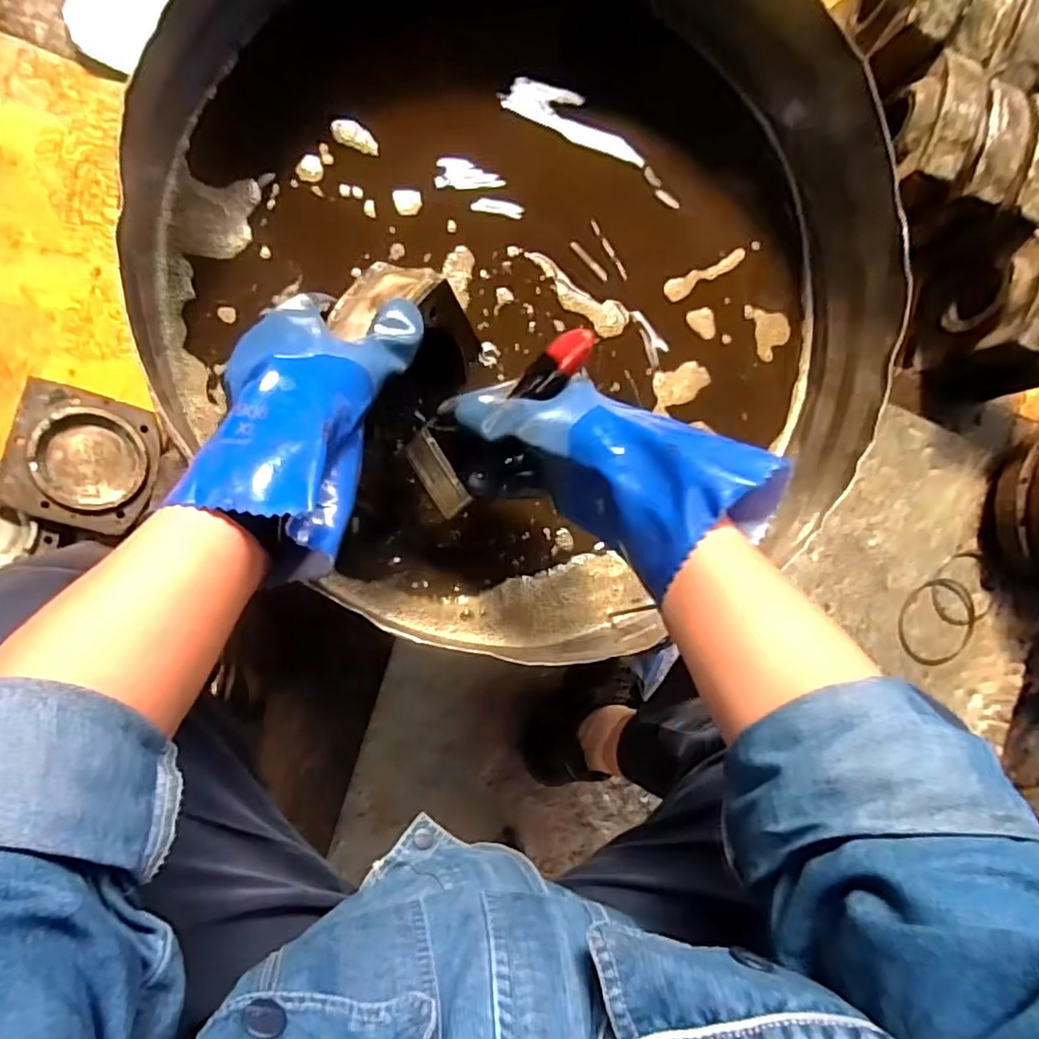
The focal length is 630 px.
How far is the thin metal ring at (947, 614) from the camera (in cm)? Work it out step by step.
Opposite edges: (937, 577), (937, 667)
Actual span ≈ 14.2 cm
Apparent span = 667 - 577 = 90 px
Distance = focal length · actual span / apparent span = 630 · 14.2 / 90 = 99.4 cm
